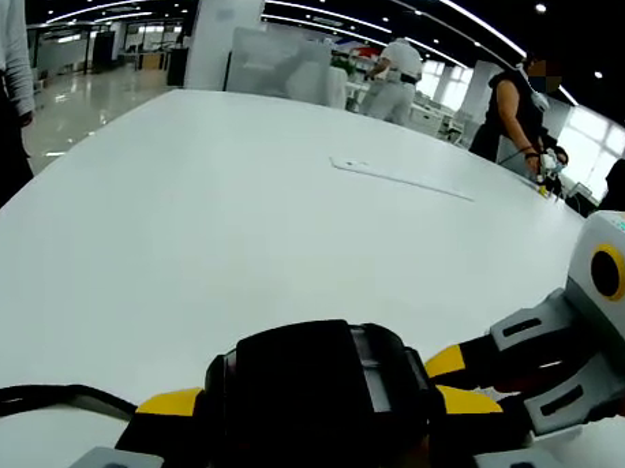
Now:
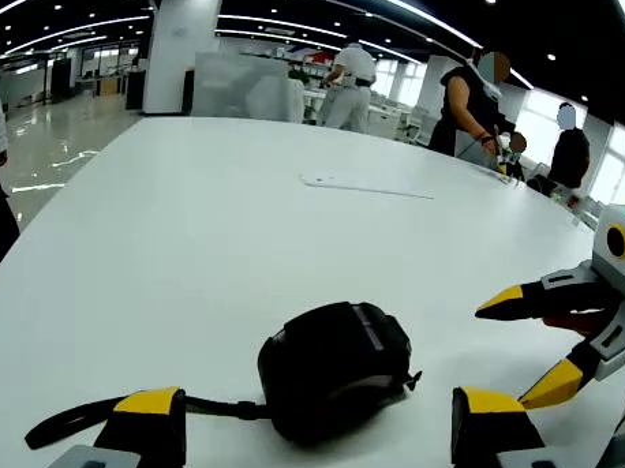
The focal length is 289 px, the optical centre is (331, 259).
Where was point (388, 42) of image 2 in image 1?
[435, 43]
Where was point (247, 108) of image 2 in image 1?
[288, 92]
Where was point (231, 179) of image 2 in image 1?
[251, 154]
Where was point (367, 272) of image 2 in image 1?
[390, 274]
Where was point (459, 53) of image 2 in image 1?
[506, 61]
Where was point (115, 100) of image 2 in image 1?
[157, 75]
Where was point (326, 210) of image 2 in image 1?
[352, 198]
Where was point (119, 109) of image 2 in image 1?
[160, 84]
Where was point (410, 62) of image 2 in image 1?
[456, 65]
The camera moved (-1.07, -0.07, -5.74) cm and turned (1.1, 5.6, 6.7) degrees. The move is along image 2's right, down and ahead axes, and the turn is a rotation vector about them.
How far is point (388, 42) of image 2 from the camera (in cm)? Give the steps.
In image 1: (435, 43)
Lens distortion: too large to triangulate
Depth by eye: about 508.1 cm
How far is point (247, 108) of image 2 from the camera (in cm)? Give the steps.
In image 1: (288, 92)
Lens distortion: too large to triangulate
Depth by eye: about 105.4 cm
